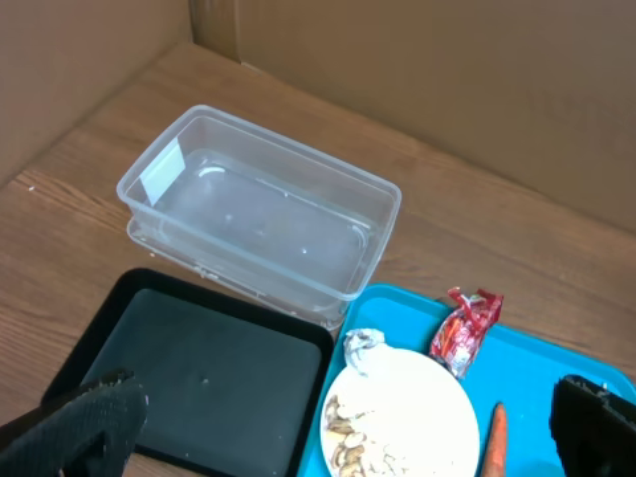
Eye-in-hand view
depth from camera for point [168, 309]
A rough figure will do. Use a full sentence.
Answer:
Relative to the camera, point [168, 309] sits at a depth of 55 centimeters.
Need to know the nearer one: point [443, 110] or point [591, 44]. Tell me briefly.
Answer:
Depth-wise, of point [443, 110] and point [591, 44], the nearer is point [591, 44].
Tell me the distance between the camera and point [524, 194]. A rough figure will do. Tell me briefly.
Answer:
Point [524, 194] lies at roughly 74 centimeters from the camera.
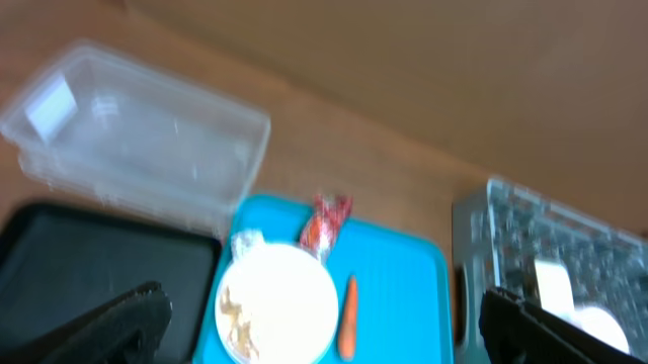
depth from camera for point [456, 73]
A rough figure will do. Use a full sentence.
Answer:
Relative to the camera, point [456, 73] sits at a depth of 66 centimeters.
Need to know the nearer one: point [160, 330] or point [608, 33]. Tell me briefly.
Answer:
Depth-wise, of point [160, 330] and point [608, 33], the nearer is point [160, 330].
Tell me the distance between the camera and point [44, 273]. A rough figure will do. Tell me briefly.
Answer:
Point [44, 273] lies at roughly 43 centimeters from the camera.
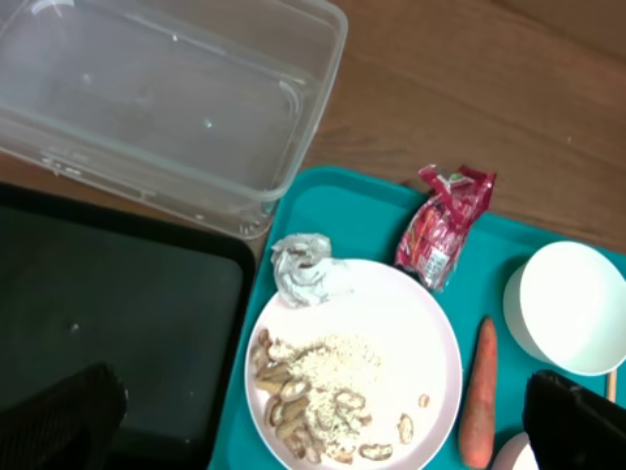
depth from camera for point [38, 351]
A rough figure will do. Use a full sentence.
Answer:
Relative to the camera, point [38, 351] sits at a depth of 33 centimeters.
Need to know the nearer one: point [324, 394] or point [531, 182]. Tell me briefly.
Answer:
Depth-wise, of point [324, 394] and point [531, 182], the nearer is point [324, 394].
Tell me the distance between the camera and point [348, 447]. A rough figure will do. Tell me briefly.
Answer:
Point [348, 447] lies at roughly 34 centimeters from the camera.
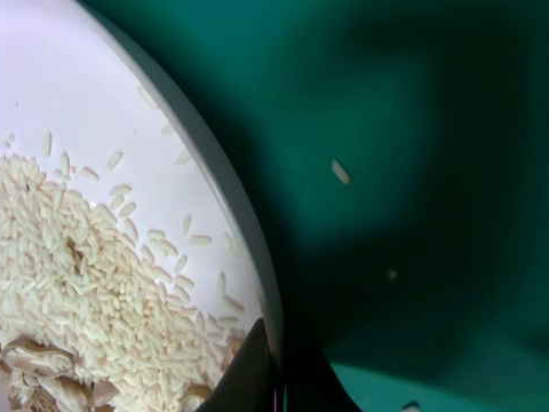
depth from camera for point [230, 379]
A rough figure will do. Use a full sentence.
Answer:
Relative to the camera, point [230, 379] sits at a depth of 6 centimeters.
Need to know the nearer one: point [24, 133] or point [502, 309]. Tell me briefly.
Answer:
Depth-wise, of point [24, 133] and point [502, 309], the nearer is point [502, 309].
Tell me the distance between the camera and point [71, 329]. A rough figure will do. Tell me briefly.
Answer:
Point [71, 329] lies at roughly 12 centimeters from the camera.
